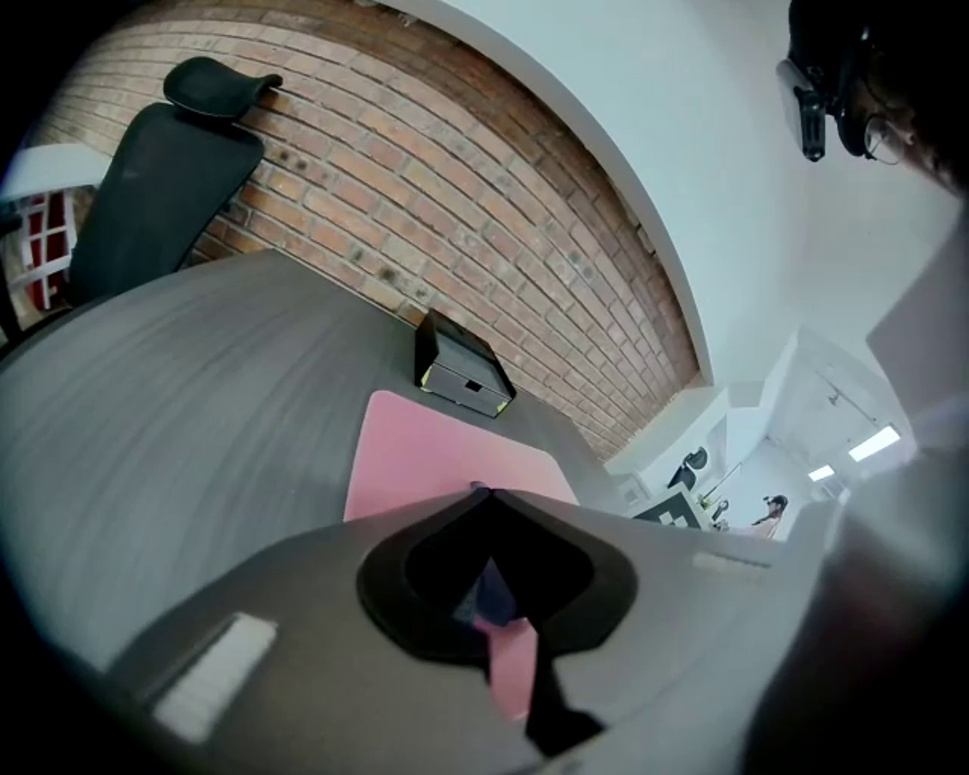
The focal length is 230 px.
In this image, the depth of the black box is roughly 17.0 inches.
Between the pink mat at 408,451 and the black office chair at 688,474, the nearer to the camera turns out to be the pink mat.
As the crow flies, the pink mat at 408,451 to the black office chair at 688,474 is 85.7 inches.
